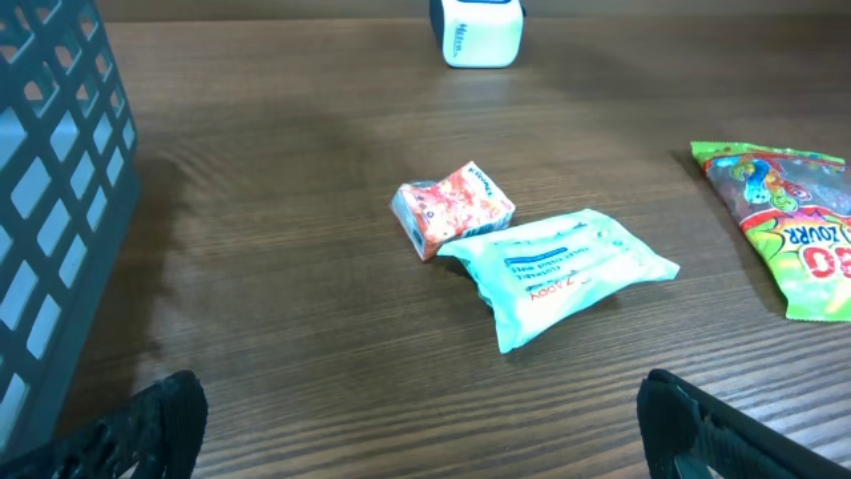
How much approach distance remains between the fingertips and the white barcode scanner?

43.9 centimetres

What left-right and up-down translation of the end effector aligns it with the white barcode scanner, leaving depth alone?

5.3 centimetres right / 7.6 centimetres up

